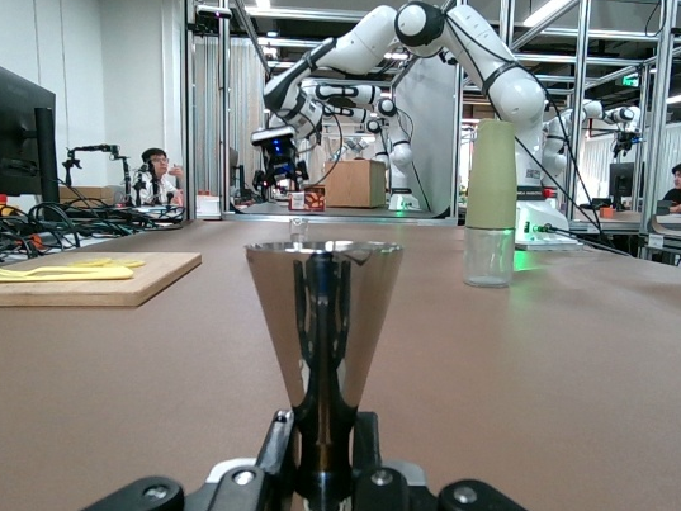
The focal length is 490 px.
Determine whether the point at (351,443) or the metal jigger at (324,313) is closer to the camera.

The metal jigger at (324,313).

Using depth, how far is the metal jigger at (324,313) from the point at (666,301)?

64.4 cm.

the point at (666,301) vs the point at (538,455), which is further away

The point at (666,301).

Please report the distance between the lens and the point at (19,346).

40.6 cm.

